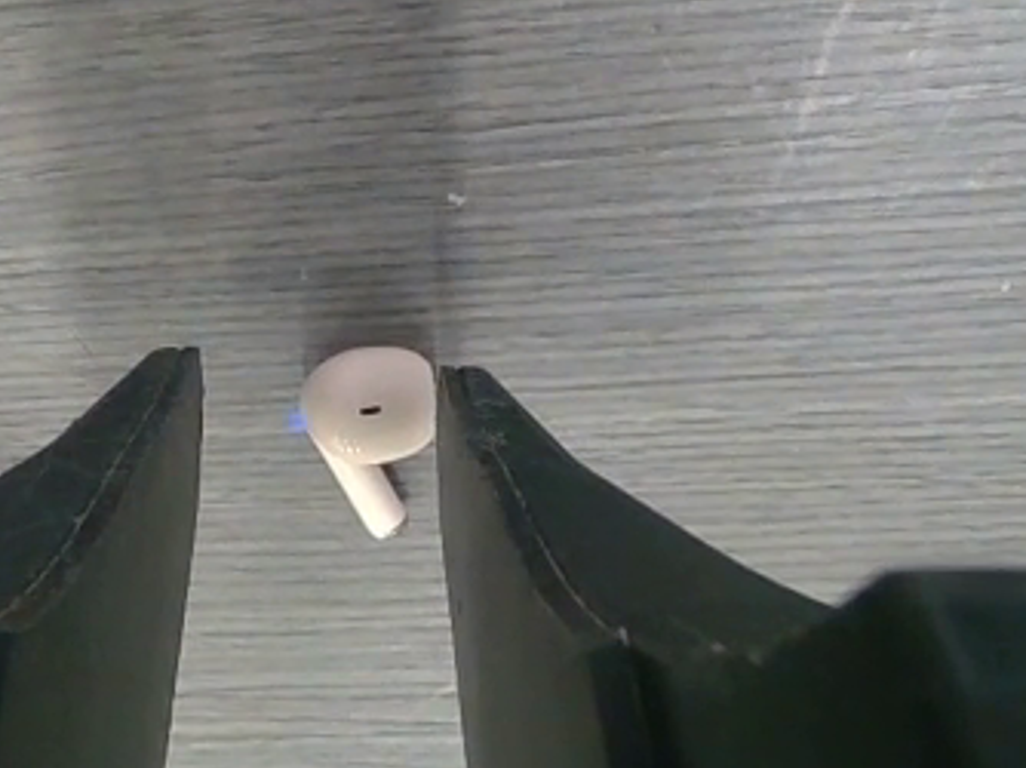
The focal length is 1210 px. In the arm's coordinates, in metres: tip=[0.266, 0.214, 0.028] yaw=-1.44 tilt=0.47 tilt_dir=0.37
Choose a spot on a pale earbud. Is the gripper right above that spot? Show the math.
Pale earbud: pixel (370, 394)
Going straight down, the gripper lands at: (320, 373)
Error right in the picture: about 0.006 m
Error up in the picture: about -0.002 m
Picture right, in the arm's axes = (cos(yaw), sin(yaw)) = (cos(-1.44), sin(-1.44)) = (0.130, -0.991)
Picture up, in the arm's axes = (-sin(yaw), cos(yaw)) = (0.991, 0.130)
Move = error right * picture right + error up * picture up = 0.006 * (0.130, -0.991) + (-0.002) * (0.991, 0.130) = (-0.001, -0.006) m
New position = tip + move = (0.266, 0.214) + (-0.001, -0.006) = (0.265, 0.208) m
Distance to move = sqrt((-0.001)^2 + (-0.006)^2) = 0.006 m
Lined up (within 0.02 m)? 0.006 < 0.02, so yes
